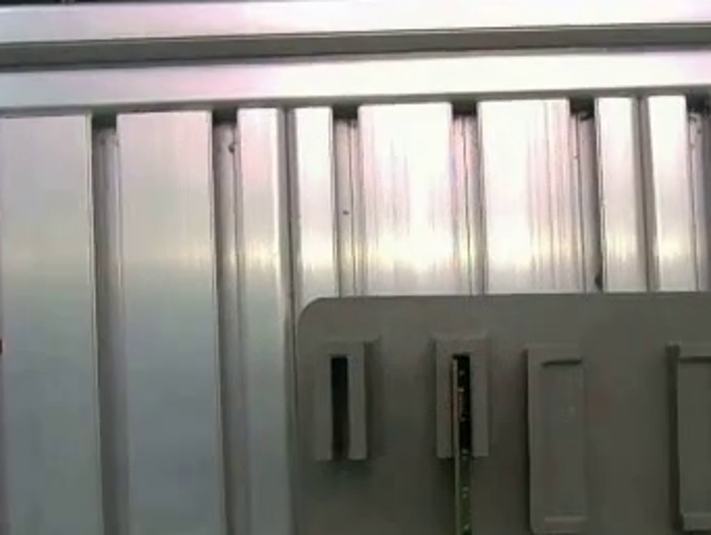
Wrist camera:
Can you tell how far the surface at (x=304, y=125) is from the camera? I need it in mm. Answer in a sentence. The z-distance from the camera to the surface at (x=304, y=125) is 285 mm.
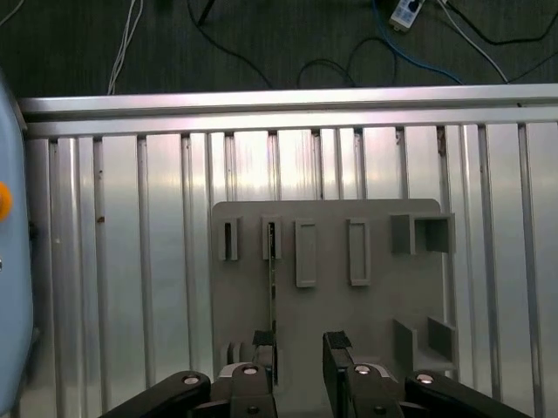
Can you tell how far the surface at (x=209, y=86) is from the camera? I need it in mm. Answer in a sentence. The z-distance from the camera to the surface at (x=209, y=86) is 1159 mm.
